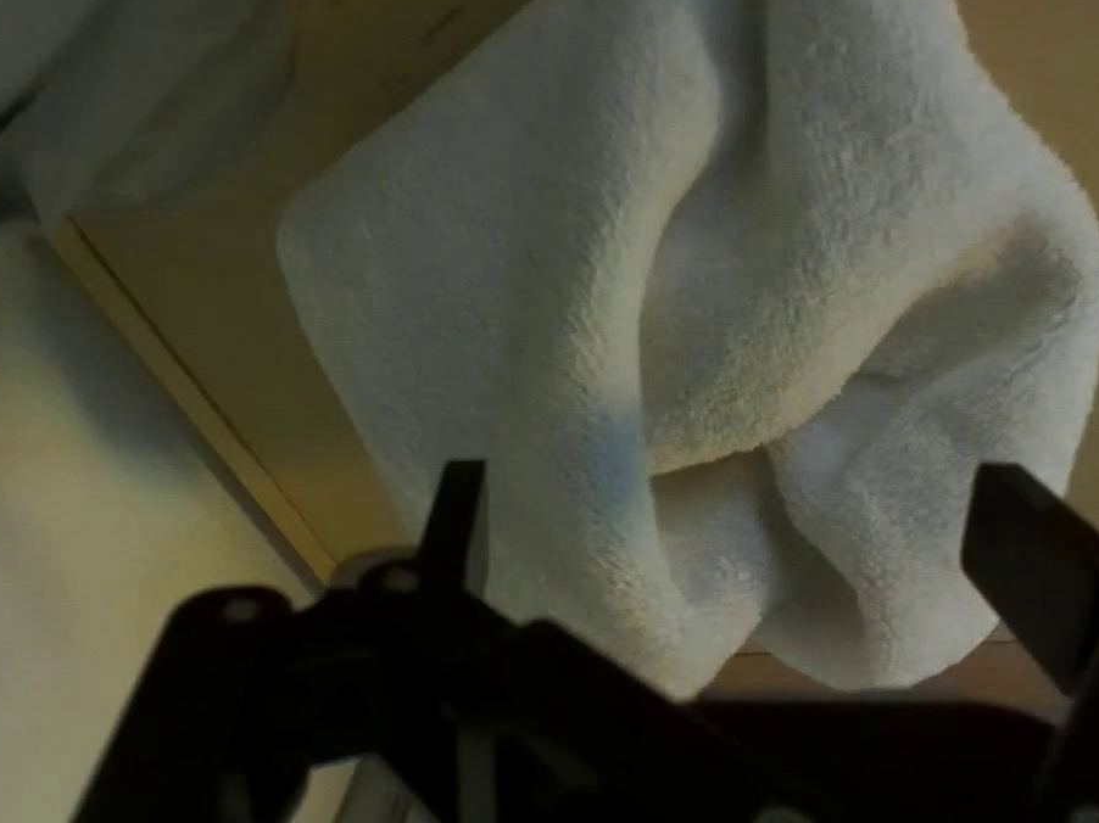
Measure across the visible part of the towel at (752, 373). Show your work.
Physical size ≈ 18.5 cm
Endpoints: (518, 13), (943, 666)
Apparent size = √((943 − 518)² + (666 − 13)²) = 779 px
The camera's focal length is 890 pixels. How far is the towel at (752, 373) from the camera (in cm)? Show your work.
Distance = focal length × physical size ÷ apparent size = 890 × 18.5 ÷ 779 = 21.1 cm
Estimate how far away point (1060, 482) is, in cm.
20.5
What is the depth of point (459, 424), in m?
0.24
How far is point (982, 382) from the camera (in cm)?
20.1
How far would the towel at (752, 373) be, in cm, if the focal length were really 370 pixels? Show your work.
Distance = focal length × physical size ÷ apparent size = 370 × 18.5 ÷ 779 = 8.8 cm
